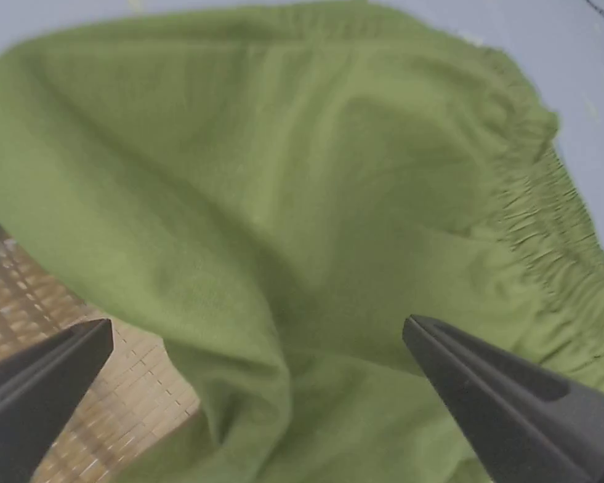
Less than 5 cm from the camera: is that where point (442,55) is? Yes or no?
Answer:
No
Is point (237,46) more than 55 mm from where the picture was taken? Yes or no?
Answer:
Yes
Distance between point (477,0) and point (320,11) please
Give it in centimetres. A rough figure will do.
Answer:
Around 39 cm
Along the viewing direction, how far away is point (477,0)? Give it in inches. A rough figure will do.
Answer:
Around 13 in
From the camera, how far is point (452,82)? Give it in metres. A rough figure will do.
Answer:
Around 0.12 m
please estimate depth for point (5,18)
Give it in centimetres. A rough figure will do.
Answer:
Around 16 cm
